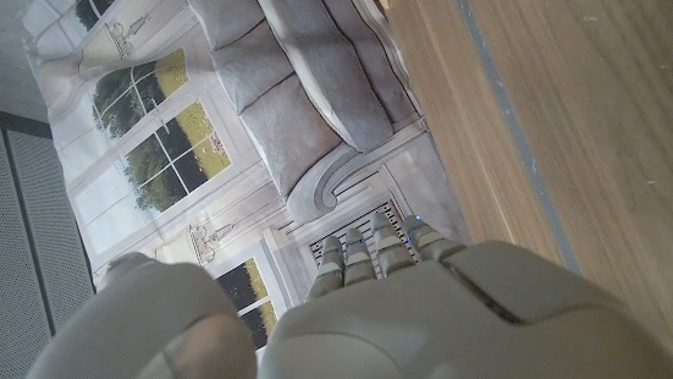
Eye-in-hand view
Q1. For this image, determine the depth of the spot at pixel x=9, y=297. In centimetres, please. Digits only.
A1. 94.3

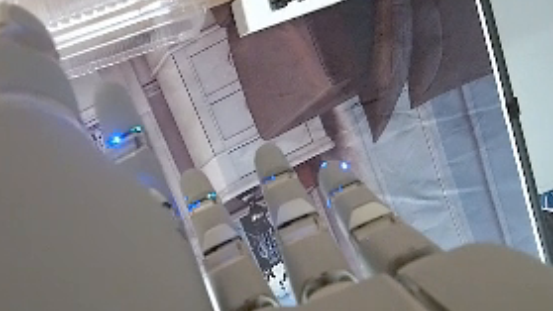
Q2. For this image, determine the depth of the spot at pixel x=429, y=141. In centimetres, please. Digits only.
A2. 75.9

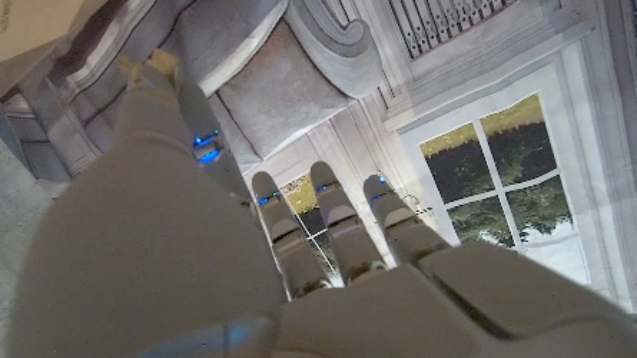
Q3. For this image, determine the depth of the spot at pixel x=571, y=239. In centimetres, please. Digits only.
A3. 61.6

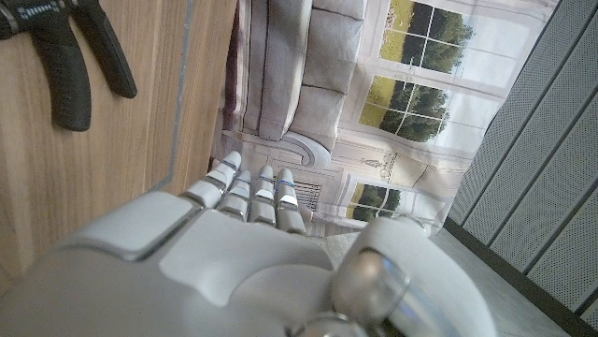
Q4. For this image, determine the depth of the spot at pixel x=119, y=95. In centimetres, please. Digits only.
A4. 26.2

